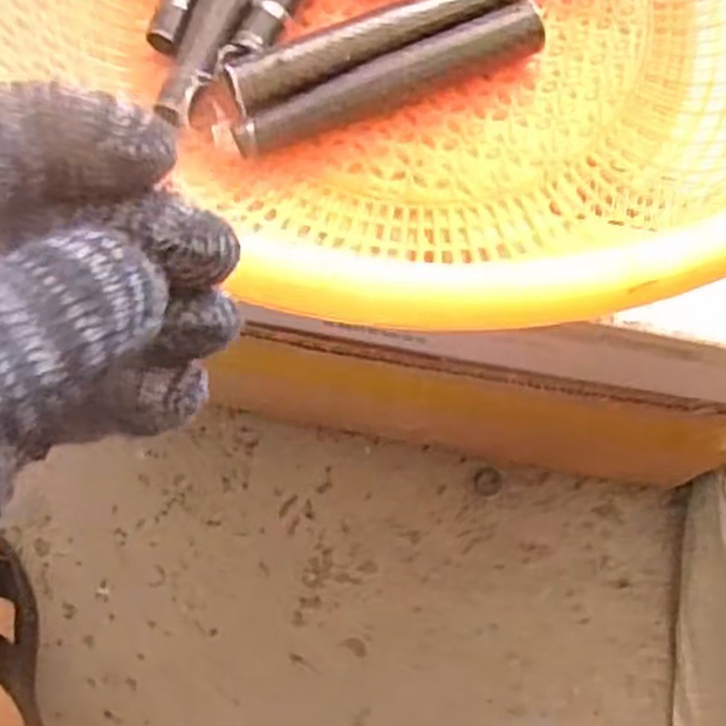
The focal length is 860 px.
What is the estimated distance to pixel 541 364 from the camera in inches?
17.58

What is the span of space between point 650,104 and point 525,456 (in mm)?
306

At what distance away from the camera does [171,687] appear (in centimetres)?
62.4

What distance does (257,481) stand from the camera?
665mm

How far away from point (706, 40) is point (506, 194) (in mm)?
132

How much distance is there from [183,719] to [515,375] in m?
0.367

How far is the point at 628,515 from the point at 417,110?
377 mm

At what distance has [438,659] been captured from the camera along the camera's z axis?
0.617 metres

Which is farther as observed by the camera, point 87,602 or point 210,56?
point 87,602

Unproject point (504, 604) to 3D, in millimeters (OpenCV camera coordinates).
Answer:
(106, 181, 627)

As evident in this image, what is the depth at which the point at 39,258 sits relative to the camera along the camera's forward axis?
139 millimetres

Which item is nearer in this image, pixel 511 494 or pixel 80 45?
pixel 80 45

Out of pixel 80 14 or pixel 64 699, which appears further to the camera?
pixel 64 699

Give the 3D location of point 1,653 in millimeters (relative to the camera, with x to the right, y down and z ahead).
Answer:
(-242, 197, 588)

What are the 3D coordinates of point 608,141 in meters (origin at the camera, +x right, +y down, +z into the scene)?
(0.116, -0.104, 0.403)

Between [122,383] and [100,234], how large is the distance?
0.189 feet

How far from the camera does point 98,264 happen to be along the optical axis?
139 millimetres

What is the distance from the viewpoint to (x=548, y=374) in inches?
17.61

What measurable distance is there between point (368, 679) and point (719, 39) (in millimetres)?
470

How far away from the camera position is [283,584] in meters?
0.641

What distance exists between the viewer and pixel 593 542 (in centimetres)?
63.7
